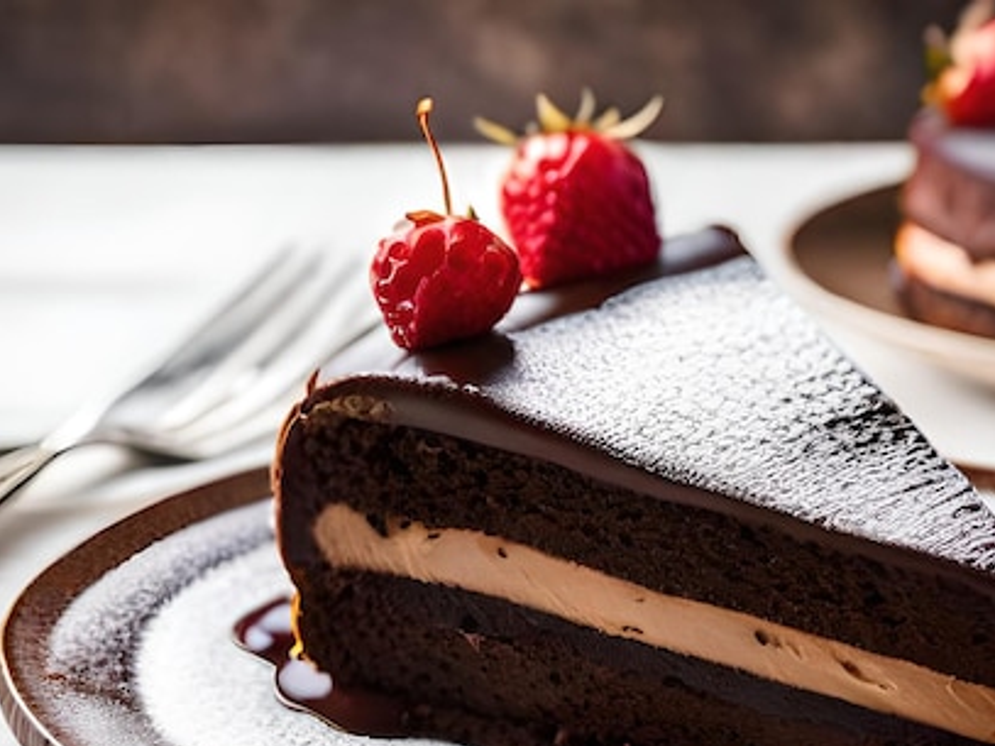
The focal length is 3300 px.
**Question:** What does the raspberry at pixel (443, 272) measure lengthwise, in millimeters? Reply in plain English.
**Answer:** The maximum extent of the raspberry at pixel (443, 272) is roughly 33 mm.

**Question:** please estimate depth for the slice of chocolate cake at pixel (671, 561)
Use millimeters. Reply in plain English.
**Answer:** The slice of chocolate cake at pixel (671, 561) is at a depth of 442 mm.

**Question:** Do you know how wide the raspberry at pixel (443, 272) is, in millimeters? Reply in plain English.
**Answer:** The width across the raspberry at pixel (443, 272) works out to 20 mm.

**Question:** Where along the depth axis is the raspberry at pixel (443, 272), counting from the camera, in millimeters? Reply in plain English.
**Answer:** Looking through the camera, the raspberry at pixel (443, 272) is about 453 mm away.

